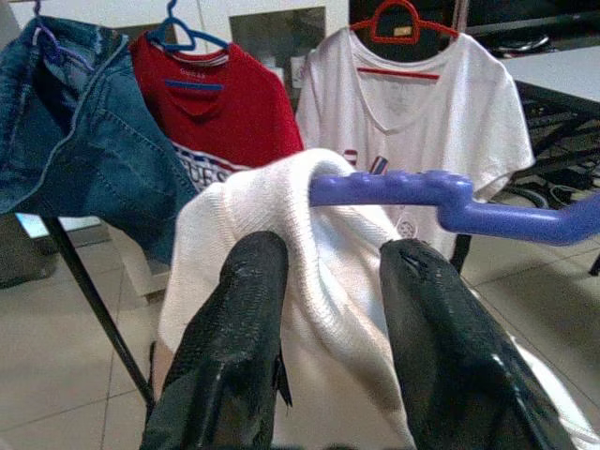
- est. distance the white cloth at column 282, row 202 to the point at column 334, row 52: 0.642 m
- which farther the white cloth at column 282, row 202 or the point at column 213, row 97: The point at column 213, row 97
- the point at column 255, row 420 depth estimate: 0.063 m
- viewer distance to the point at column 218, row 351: 0.059 m
